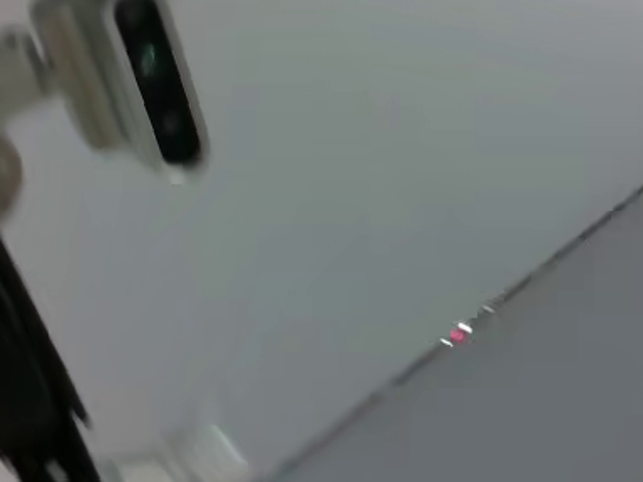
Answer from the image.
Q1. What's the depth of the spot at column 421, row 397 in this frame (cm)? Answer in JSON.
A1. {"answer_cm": 89.6}

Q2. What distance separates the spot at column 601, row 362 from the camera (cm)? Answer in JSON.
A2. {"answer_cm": 80.6}

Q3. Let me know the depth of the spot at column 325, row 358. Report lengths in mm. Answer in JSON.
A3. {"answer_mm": 910}

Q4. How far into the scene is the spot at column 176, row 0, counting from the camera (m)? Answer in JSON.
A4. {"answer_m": 0.796}

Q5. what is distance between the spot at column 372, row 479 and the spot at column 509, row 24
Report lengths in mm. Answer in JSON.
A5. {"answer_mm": 408}

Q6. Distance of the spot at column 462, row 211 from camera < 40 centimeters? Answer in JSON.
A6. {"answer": false}

